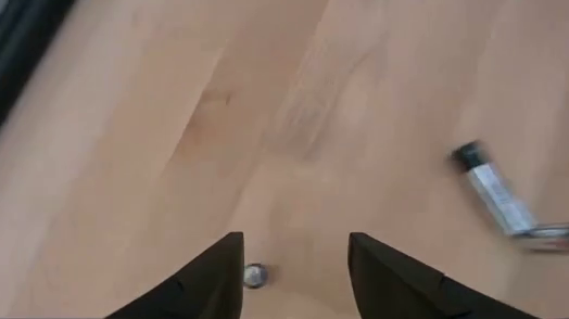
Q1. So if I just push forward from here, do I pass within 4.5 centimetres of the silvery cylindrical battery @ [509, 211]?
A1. No

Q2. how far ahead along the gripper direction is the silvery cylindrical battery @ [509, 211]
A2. Around 5.8 centimetres forward.

